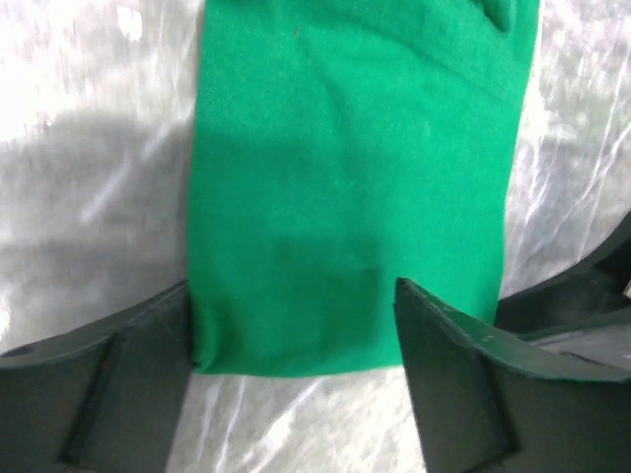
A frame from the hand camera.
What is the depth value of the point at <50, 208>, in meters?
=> I'd estimate 0.121 m.
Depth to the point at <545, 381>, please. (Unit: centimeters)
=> Somewhere near 5.2 cm.
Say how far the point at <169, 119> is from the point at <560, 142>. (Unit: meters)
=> It's about 0.292 m.
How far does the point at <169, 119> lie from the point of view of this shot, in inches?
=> 5.4 in.
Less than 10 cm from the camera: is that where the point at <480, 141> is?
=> no
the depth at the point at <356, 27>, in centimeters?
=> Estimated at 16.7 cm.
